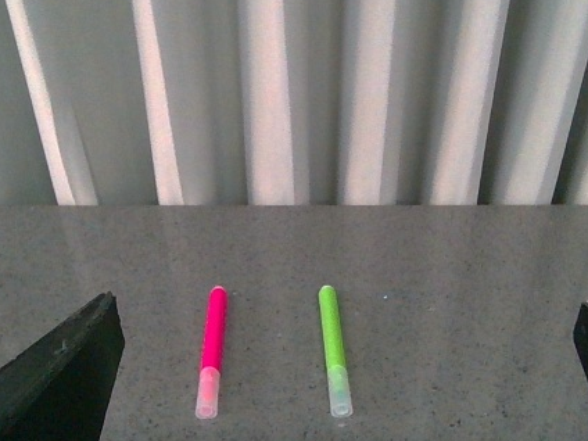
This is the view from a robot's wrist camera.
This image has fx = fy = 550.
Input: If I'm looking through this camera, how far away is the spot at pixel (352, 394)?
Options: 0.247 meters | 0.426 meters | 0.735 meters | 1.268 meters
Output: 0.426 meters
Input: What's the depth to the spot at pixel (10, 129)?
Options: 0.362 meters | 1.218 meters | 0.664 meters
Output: 0.664 meters
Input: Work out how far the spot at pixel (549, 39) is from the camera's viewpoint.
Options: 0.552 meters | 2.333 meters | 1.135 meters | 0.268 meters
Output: 0.552 meters
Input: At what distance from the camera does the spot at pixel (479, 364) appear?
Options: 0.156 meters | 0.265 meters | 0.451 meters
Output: 0.451 meters
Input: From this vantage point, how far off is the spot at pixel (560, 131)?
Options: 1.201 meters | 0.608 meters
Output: 0.608 meters
